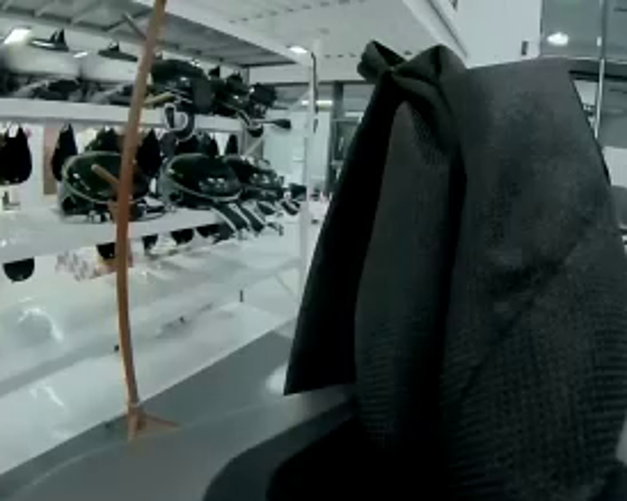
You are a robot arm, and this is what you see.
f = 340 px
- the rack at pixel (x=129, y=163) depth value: 92 cm
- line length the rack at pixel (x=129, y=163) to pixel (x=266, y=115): 100 cm
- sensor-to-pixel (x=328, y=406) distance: 10 cm
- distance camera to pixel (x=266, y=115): 176 cm
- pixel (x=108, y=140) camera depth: 171 cm
